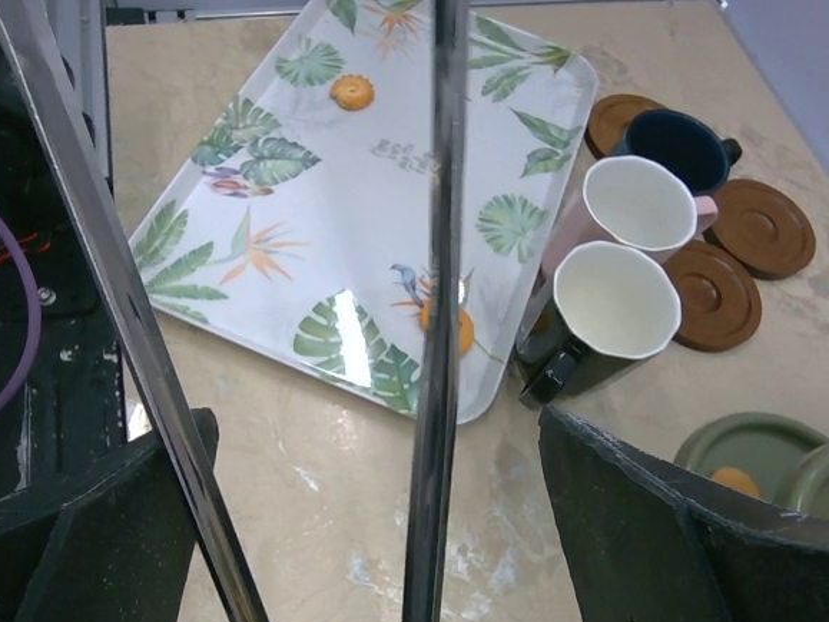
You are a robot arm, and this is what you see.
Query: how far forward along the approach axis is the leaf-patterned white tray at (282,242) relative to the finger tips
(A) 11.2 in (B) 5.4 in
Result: (A) 11.2 in
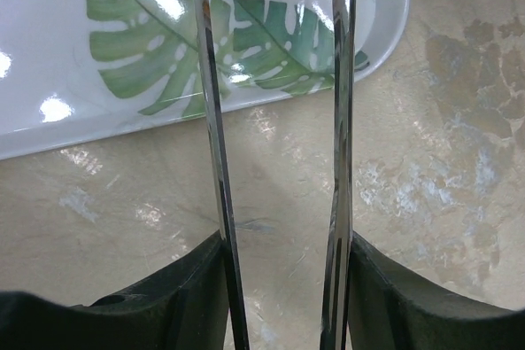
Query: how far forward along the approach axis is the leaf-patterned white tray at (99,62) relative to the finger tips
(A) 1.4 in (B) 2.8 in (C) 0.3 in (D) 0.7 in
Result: (B) 2.8 in
